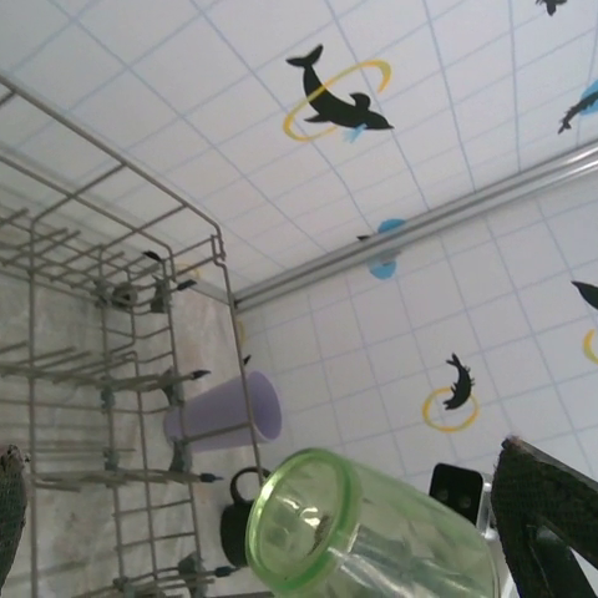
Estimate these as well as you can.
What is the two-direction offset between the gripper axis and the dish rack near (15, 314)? 0.234 meters to the left; 0.155 meters down
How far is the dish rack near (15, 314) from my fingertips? 0.443 meters
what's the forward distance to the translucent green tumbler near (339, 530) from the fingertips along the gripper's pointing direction 0.056 meters
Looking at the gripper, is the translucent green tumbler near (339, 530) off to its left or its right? right
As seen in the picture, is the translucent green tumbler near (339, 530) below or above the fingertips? below
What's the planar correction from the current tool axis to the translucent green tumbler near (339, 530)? 0.031 meters to the right; 0.091 meters down
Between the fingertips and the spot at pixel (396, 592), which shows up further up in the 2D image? the fingertips
